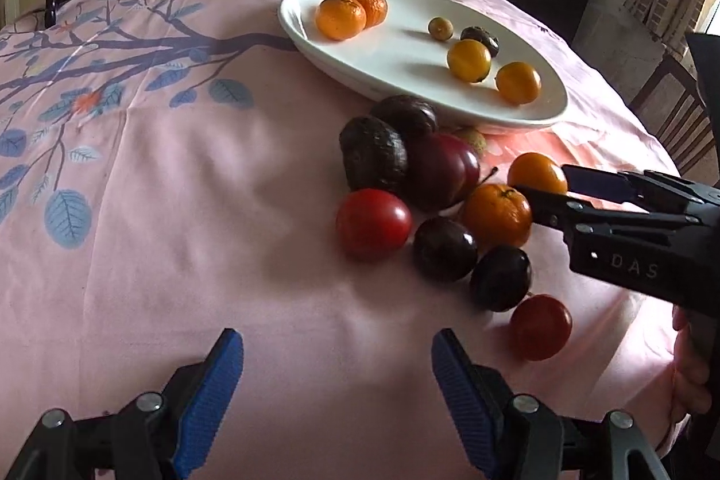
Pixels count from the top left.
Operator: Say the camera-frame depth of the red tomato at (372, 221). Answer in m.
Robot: 0.140
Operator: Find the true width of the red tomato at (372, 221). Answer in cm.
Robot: 3.2
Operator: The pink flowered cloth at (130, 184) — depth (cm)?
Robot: 15.8
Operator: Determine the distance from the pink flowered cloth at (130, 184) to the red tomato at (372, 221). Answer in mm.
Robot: 124
